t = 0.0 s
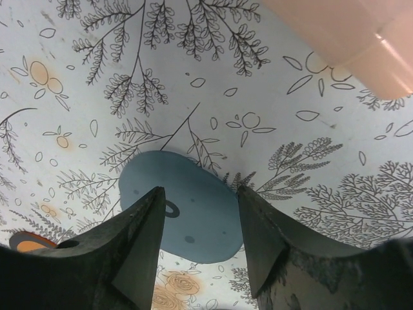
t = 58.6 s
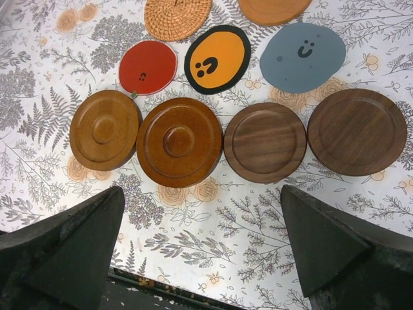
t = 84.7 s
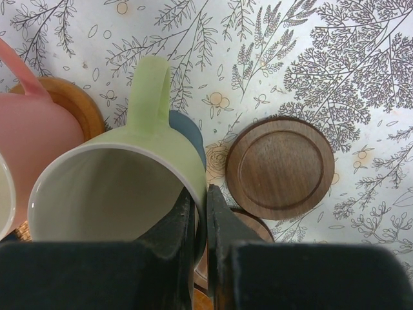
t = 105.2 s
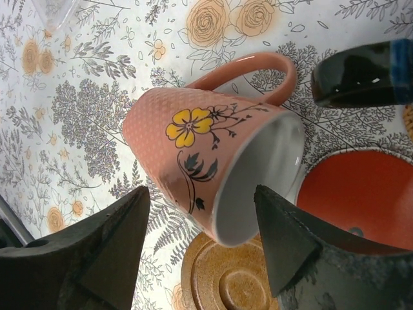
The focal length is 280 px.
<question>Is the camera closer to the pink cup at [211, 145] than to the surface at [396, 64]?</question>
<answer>Nope</answer>
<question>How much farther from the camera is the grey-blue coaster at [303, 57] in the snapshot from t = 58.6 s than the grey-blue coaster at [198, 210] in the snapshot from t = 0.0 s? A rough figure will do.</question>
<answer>14 centimetres</answer>
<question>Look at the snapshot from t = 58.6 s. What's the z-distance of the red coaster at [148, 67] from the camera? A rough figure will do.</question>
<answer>Around 37 centimetres</answer>
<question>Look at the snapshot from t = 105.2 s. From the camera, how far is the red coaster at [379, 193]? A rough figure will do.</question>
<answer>Around 16 centimetres</answer>
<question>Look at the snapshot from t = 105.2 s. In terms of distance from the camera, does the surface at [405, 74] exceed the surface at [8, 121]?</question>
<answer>Nope</answer>
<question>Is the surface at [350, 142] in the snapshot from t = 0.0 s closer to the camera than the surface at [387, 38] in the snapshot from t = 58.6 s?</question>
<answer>Yep</answer>
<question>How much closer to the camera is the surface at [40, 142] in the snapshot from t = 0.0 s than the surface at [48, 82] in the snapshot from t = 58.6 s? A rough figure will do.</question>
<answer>25 centimetres</answer>
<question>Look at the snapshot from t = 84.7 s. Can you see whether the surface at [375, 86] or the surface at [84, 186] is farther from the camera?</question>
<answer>The surface at [375, 86]</answer>
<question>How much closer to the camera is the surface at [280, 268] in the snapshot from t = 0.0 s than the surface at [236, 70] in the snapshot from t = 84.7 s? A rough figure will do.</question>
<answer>15 centimetres</answer>
